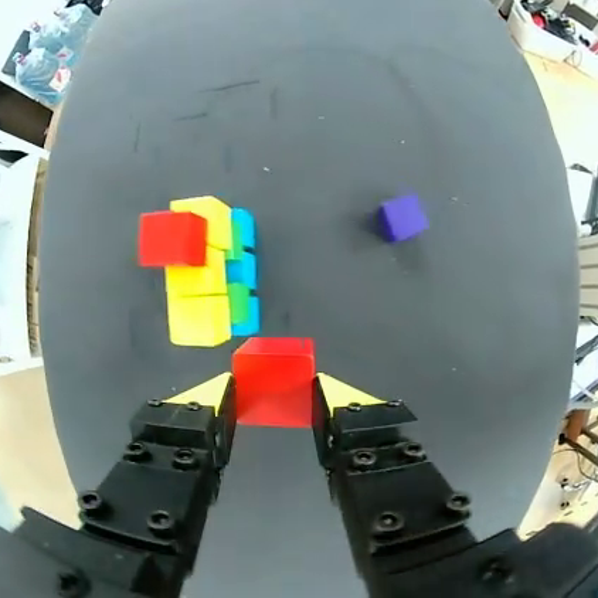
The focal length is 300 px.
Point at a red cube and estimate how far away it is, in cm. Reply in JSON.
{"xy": [172, 235], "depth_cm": 15.2}
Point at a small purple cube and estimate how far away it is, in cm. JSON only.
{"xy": [403, 218], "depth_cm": 21.3}
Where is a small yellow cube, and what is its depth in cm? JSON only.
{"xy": [204, 279], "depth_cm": 17.9}
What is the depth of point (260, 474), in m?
0.25
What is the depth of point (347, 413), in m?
0.08
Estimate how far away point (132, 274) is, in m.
0.29
